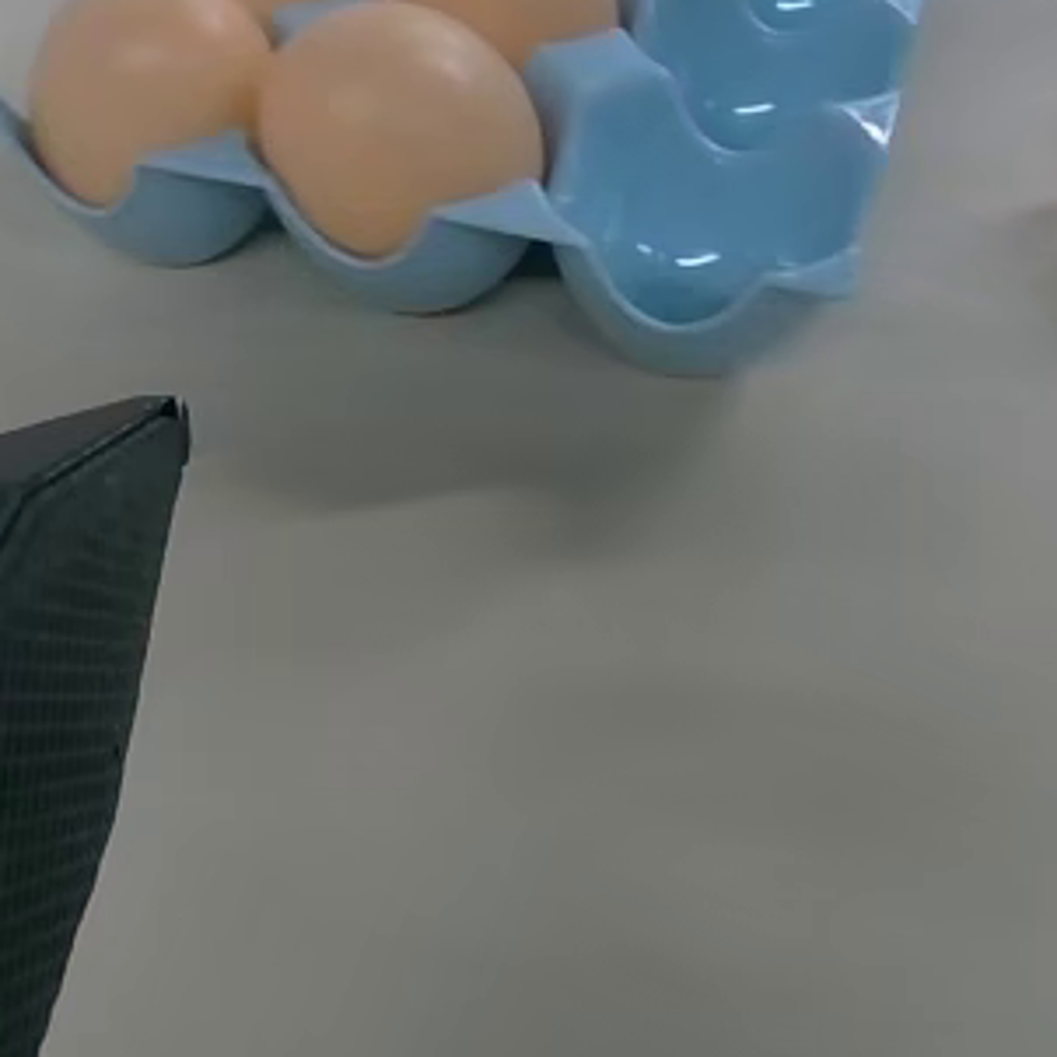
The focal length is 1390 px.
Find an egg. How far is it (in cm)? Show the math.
Position in the image: (393, 117)
Endpoints: (279, 177), (502, 60)
Span in pixels = sqrt((502 - 279)**2 + (177 - 60)**2) = 252 px
Physical span ~ 3.7 cm
Depth = focal length * physical span / span in pixels = 1390 * 3.7 / 252 = 20.4 cm
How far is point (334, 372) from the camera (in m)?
0.21
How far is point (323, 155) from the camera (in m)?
0.20
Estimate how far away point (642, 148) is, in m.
0.21
